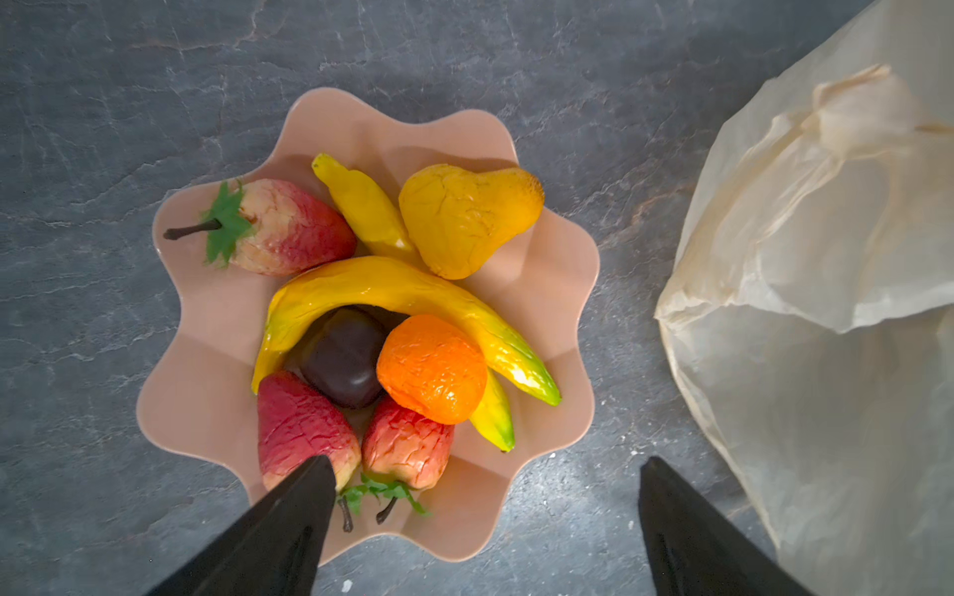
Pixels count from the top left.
How far is the small round orange fruit seen at <432, 367> from the end effector fingertips?
(A) 3 inches
(B) 5 inches
Answer: A
